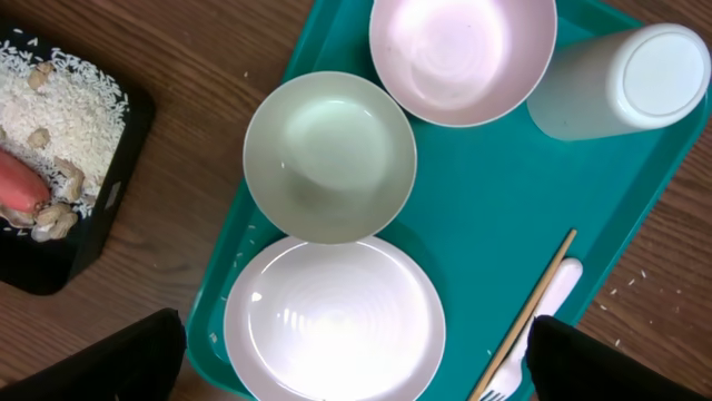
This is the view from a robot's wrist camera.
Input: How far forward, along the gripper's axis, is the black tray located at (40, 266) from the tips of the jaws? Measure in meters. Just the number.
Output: 0.176
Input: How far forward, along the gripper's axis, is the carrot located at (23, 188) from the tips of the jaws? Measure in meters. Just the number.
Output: 0.183
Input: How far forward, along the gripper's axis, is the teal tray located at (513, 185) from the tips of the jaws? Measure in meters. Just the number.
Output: 0.201
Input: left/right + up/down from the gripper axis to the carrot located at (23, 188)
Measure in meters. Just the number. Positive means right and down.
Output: [-0.260, 0.042]
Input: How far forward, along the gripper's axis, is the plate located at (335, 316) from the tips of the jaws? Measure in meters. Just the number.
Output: 0.170
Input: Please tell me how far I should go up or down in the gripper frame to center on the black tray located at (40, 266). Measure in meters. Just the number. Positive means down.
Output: 0.111
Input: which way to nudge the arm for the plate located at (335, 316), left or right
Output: left
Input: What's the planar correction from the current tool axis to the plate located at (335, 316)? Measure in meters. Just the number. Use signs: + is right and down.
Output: [-0.019, 0.159]
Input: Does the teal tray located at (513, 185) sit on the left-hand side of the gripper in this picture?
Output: no
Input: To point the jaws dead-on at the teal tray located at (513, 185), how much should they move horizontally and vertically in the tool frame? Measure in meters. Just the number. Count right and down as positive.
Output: [0.128, 0.046]
